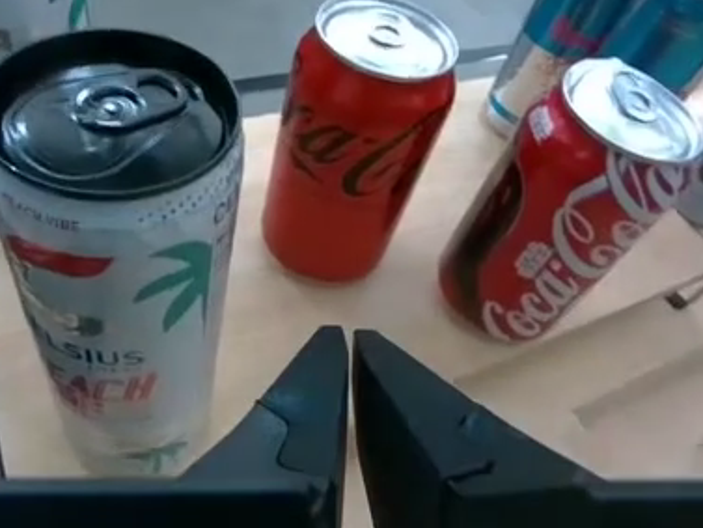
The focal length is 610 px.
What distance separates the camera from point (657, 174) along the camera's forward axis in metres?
0.216

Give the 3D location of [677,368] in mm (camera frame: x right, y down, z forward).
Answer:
(194, 62, 382)

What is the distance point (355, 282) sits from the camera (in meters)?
0.306

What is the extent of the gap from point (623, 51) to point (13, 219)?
0.309 m

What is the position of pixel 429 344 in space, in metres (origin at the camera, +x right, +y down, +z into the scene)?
(0.036, 0.038, 0.294)

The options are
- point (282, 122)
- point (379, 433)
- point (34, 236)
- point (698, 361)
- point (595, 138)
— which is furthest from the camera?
point (698, 361)

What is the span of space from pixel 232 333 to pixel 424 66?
14.1 cm

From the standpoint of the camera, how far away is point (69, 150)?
0.111 metres

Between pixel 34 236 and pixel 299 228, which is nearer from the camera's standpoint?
pixel 34 236

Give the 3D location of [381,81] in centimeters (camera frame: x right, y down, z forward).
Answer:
(1.0, -6.3, 20.8)

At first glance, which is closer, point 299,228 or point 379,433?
point 379,433

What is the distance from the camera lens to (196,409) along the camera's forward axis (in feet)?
0.650

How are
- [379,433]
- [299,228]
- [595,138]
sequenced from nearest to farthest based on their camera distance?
[379,433], [595,138], [299,228]

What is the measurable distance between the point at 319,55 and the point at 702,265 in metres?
0.282

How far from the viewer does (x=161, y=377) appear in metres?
0.162

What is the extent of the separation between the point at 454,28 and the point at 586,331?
83.08 inches

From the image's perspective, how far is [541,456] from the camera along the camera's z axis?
0.065 metres

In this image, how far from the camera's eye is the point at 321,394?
77 millimetres

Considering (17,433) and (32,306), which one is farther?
(17,433)

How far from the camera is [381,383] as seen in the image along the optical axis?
8.3cm

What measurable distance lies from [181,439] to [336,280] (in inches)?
4.35

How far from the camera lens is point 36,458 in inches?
8.65

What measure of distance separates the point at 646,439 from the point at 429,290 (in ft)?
0.488
